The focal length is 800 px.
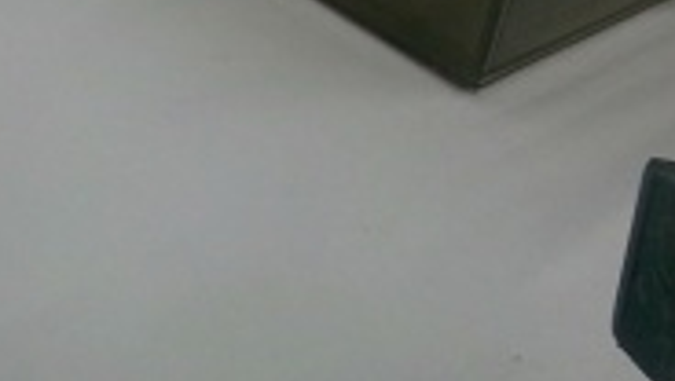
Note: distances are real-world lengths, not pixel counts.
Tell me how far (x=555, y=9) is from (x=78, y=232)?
143mm

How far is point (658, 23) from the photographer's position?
0.897 ft

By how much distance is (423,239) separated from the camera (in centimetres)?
18.0

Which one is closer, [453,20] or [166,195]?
[166,195]

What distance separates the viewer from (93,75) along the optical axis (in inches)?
8.31

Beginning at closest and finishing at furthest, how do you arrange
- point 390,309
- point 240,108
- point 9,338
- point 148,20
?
point 9,338 < point 390,309 < point 240,108 < point 148,20

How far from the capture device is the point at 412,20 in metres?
0.229

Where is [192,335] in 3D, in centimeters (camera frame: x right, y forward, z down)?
(-2.8, 15.0, 2.8)

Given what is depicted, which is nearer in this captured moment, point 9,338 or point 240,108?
point 9,338

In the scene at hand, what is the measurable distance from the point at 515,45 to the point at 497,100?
0.60 inches

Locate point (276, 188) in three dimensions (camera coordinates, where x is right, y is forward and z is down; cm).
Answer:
(-1.5, 18.5, 0.0)

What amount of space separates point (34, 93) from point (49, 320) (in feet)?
0.257

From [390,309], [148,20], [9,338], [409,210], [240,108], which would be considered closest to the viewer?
[9,338]

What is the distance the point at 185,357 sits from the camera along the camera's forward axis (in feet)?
0.477

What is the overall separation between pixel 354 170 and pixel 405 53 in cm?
5.9

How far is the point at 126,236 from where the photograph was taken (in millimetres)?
167

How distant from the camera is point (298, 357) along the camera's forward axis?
150mm

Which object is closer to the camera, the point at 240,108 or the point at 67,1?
the point at 240,108

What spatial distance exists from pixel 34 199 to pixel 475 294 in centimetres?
9.7

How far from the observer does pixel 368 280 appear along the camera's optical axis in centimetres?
16.7

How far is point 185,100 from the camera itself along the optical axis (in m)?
0.208

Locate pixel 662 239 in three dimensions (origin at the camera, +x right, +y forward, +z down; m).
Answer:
(0.035, 0.093, 0.006)

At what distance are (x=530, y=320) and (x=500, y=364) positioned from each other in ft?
0.047
